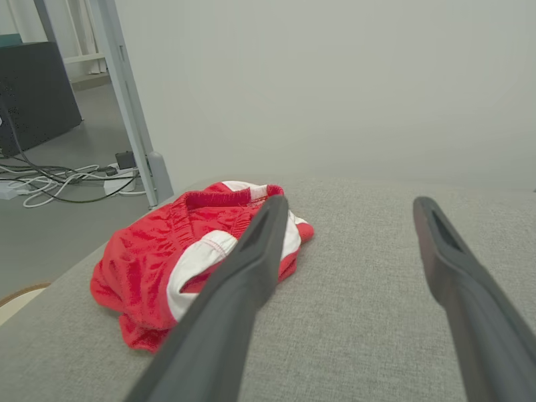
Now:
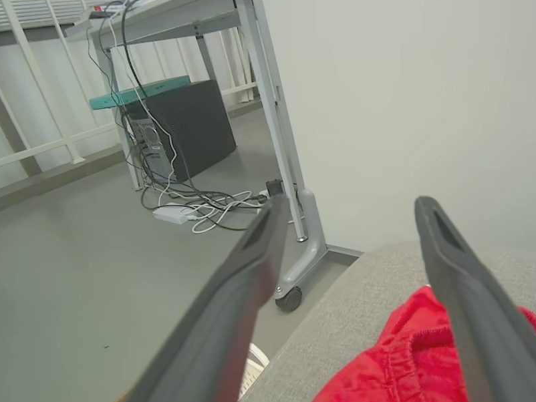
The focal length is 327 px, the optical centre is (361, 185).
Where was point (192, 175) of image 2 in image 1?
[25, 149]
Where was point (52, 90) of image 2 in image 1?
out of view
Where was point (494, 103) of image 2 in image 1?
[313, 76]
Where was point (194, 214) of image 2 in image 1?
[25, 188]
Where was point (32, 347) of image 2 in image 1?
out of view
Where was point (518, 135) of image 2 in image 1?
[331, 102]
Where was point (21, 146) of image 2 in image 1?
out of view
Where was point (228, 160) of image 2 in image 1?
[72, 134]
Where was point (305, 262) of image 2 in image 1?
hidden
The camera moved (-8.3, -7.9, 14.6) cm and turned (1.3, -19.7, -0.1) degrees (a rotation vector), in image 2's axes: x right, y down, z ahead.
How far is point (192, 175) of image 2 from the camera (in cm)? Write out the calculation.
Match in image 1: (25, 149)
Lens distortion: too large to triangulate
Depth by eye ≈ 175.5 cm
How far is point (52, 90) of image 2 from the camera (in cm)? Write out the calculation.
Match in image 1: out of view, so can't triangulate
Depth by eye ≈ 196.7 cm
